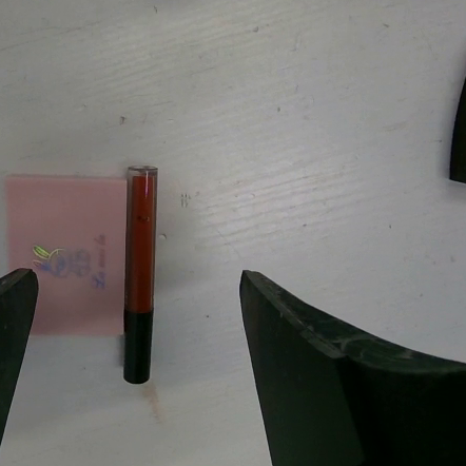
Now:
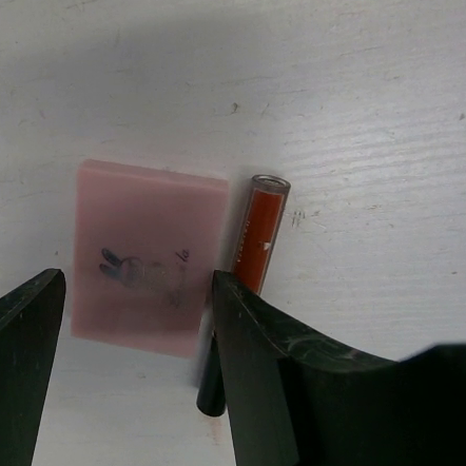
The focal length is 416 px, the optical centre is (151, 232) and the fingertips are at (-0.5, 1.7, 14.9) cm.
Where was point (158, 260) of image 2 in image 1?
[80, 248]
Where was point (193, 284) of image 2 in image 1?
[112, 264]
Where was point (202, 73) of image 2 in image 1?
[94, 96]
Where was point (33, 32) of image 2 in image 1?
out of view
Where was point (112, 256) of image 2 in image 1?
[41, 253]
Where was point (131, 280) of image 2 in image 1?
[60, 271]
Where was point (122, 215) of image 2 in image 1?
[46, 214]
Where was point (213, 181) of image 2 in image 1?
[114, 179]
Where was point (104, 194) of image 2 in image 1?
[29, 198]
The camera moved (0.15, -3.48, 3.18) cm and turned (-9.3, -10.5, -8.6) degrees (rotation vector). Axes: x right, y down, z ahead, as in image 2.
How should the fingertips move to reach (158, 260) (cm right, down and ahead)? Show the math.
Same point in image 1: (80, 248)
Lens distortion: small
With the camera's turn undone = (80, 248) rotated by (9.3, 10.5, 8.6) degrees = (160, 175)
Disparity in y = 175 - 260 = -85 px
Pixels from centre = 175 - 232 = -57 px
Depth = (focal length * move down - pixels from centre * move ahead) / disparity = (416 * (-3.48) - (-57) * 3.18) / (-85) = (-1447.68 - (-181.26)) / (-85) = -1266.42 / (-85) = 14.9 cm
Right of the camera = (x - centre x) * depth / focal length = (158 - 151) * 14.9 / 416 = 0.3 cm
Down from the camera = (y - centre y) * depth / focal length = (260 - 232) * 14.9 / 416 = 1.0 cm
From the fingertips = (right, down, depth) - fingertips = (0.3, 1.0, 14.9) - (-0.5, 1.7, 14.9) = (0.8, -0.7, 0.0) cm
Would the fingertips close on that exact spot? yes
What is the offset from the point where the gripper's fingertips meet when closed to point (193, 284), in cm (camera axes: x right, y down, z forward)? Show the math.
Same point in image 1: (112, 264)
Lens distortion: small
With the camera's turn undone = (112, 264) rotated by (9.3, 10.5, 8.6) degrees = (189, 196)
Disparity in y = 196 - 284 = -88 px
Pixels from centre = 196 - 232 = -36 px
Depth = (focal length * move down - pixels from centre * move ahead) / disparity = (416 * (-3.48) - (-36) * 3.18) / (-88) = (-1447.68 - (-114.48)) / (-88) = -1333.2 / (-88) = 15.2 cm
Right of the camera = (x - centre x) * depth / focal length = (193 - 151) * 15.2 / 416 = 1.5 cm
Down from the camera = (y - centre y) * depth / focal length = (284 - 232) * 15.2 / 416 = 1.9 cm
From the fingertips = (right, down, depth) - fingertips = (1.5, 1.9, 15.2) - (-0.5, 1.7, 14.9) = (2.0, 0.2, 0.3) cm
Would the fingertips close on that exact spot? maybe
